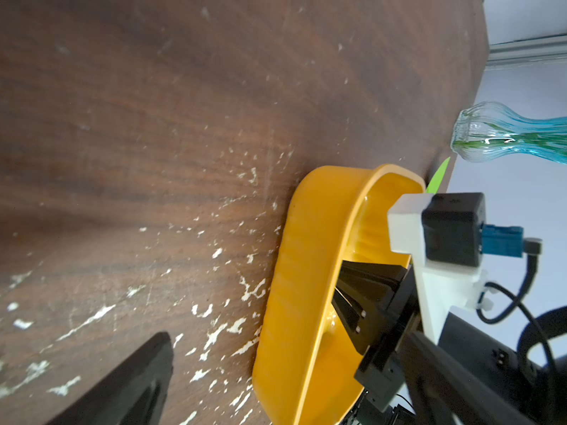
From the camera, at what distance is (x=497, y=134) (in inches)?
17.88

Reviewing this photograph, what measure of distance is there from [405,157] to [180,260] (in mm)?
341

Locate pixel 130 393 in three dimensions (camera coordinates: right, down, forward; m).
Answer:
(-0.045, 0.050, 0.071)

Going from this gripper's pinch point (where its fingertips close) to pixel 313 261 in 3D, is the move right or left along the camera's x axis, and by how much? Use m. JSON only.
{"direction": "right", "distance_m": 0.020}

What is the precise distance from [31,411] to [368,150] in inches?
12.25

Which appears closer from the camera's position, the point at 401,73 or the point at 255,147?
the point at 255,147

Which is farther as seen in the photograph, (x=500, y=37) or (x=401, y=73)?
(x=500, y=37)

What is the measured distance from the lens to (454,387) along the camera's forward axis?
2.70 inches

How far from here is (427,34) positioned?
0.988 feet

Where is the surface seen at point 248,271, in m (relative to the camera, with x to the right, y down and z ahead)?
(-0.028, 0.044, 0.191)

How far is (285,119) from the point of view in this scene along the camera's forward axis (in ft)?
0.58

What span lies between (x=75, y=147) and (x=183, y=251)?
7.2 centimetres

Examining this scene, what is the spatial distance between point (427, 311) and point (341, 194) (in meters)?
0.08

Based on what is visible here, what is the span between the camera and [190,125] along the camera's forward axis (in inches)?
5.12

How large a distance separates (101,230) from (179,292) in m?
0.06

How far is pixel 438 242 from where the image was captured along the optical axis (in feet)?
0.41

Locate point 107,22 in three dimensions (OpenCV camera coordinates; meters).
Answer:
(-0.072, -0.073, 0.097)

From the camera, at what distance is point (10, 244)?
95mm

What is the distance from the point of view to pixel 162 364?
3.51 inches

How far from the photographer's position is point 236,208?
0.17m

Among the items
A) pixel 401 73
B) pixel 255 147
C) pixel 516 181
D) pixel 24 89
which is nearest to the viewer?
pixel 24 89

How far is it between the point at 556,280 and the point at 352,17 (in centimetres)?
68.5

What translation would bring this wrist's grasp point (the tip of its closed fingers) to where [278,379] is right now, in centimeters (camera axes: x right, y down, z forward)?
(-0.4, 7.2, 9.1)

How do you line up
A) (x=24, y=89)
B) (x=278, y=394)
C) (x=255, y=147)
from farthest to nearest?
(x=278, y=394) → (x=255, y=147) → (x=24, y=89)

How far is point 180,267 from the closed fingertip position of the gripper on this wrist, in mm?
85

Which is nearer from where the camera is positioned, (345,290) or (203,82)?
(203,82)

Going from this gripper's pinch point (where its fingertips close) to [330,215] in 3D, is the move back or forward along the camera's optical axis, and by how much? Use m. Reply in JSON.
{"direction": "forward", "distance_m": 0.063}
